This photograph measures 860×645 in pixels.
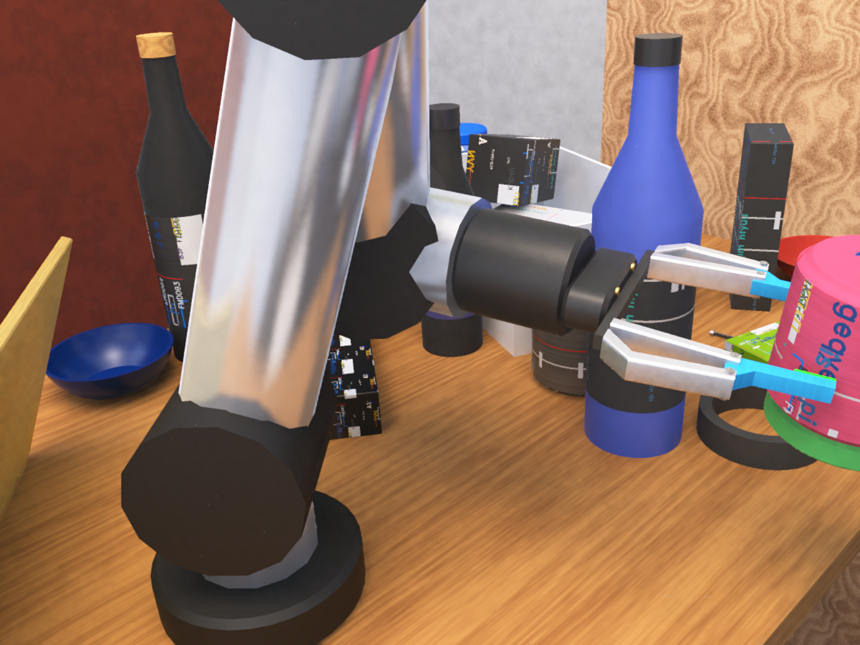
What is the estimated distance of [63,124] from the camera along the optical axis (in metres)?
1.082

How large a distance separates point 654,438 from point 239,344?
348mm

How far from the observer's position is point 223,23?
1.196 meters

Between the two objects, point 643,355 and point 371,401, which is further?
point 371,401

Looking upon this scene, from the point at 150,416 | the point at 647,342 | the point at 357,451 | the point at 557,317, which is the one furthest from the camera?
the point at 150,416

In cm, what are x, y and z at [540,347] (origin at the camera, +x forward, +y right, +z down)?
(70.3, 9.5, 2.2)

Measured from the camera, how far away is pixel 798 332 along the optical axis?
1.320 feet

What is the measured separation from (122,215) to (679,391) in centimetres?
87.0

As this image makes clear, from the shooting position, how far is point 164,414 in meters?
0.430

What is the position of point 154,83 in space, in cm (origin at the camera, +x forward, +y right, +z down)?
(70.0, -23.6, -20.5)

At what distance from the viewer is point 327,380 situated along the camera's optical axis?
19.81 inches

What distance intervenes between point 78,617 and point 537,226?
367 mm

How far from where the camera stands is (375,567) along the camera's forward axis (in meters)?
0.529

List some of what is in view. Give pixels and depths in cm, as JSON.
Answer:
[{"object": "box", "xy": [512, 168], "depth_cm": 87.4}]

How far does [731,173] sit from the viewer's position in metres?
1.190

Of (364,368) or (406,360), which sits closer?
(364,368)

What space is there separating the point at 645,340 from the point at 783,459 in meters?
0.251

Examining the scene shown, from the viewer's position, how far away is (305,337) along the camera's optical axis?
0.407 m
